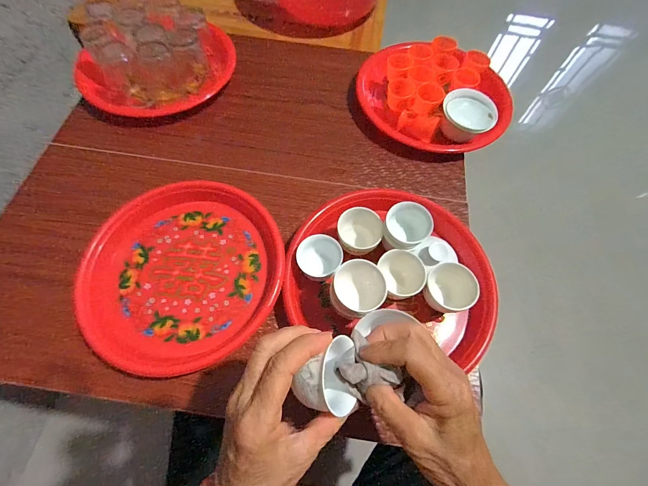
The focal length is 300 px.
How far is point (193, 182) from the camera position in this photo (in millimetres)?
414

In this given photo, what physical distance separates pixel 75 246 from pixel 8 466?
0.701 m

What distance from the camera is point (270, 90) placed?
1.774ft

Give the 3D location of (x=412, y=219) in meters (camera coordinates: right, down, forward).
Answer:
(0.113, -0.030, 0.385)

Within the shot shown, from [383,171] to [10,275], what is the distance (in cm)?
51.2

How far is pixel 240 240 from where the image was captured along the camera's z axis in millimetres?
402

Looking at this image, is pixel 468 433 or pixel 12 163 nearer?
pixel 468 433

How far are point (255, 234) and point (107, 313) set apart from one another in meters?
0.194

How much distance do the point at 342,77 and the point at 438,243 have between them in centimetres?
36.2

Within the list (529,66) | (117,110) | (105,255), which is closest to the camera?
(105,255)

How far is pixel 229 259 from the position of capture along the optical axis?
39.1 centimetres

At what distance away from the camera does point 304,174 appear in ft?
1.508

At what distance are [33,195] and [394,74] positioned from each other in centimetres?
55.9

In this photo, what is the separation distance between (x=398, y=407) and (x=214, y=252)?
11.29 inches

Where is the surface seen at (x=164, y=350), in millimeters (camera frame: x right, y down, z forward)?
(-180, 121, 341)

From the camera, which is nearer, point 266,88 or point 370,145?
point 370,145

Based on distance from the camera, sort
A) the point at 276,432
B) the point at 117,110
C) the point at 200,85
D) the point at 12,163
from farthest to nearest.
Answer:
1. the point at 12,163
2. the point at 200,85
3. the point at 117,110
4. the point at 276,432

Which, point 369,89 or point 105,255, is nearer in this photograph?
point 105,255

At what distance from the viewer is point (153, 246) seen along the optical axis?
39.8cm

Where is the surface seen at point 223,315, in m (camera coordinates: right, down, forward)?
(-0.121, 0.087, 0.363)

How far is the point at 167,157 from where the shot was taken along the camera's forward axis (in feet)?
1.514

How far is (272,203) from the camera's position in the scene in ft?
1.466

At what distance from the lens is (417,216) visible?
37.9 cm
